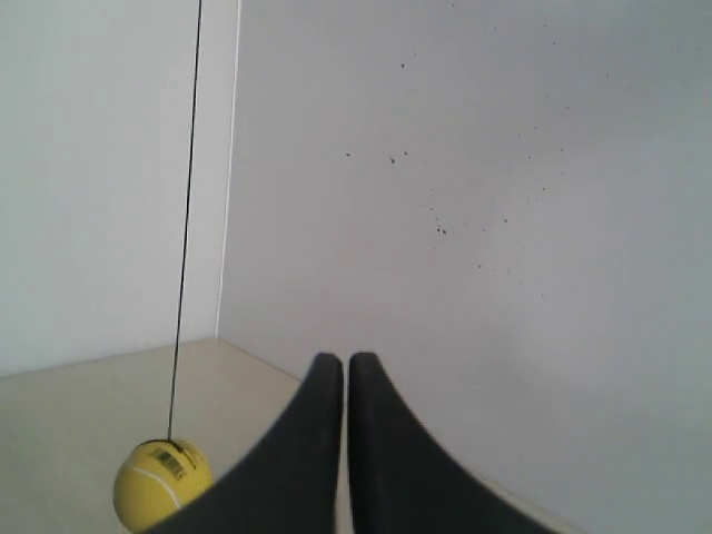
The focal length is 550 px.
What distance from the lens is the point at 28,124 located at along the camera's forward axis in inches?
31.31

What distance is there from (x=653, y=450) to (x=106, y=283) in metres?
0.834

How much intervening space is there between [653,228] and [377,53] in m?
0.451

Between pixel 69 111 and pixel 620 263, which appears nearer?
pixel 620 263

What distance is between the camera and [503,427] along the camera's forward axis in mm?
715

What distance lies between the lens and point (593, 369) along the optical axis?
63.6 centimetres

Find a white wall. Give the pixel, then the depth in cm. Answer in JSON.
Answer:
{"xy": [500, 166], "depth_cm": 69.7}

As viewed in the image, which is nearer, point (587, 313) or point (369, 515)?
point (369, 515)

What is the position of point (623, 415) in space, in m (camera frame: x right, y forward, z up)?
(0.299, 0.616, -0.191)

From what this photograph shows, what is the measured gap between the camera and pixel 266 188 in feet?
3.305

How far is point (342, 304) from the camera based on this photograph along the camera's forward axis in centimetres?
89.6

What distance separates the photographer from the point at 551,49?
645 mm

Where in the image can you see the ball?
(161, 485)

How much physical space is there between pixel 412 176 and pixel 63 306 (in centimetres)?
59.9

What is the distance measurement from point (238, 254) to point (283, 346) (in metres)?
0.207

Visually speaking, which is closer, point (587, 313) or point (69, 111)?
point (587, 313)

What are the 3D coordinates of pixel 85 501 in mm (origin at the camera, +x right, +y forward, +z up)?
(-291, 598, -278)

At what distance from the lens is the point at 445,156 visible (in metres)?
0.749

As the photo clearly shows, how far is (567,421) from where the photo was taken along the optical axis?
65.9 cm
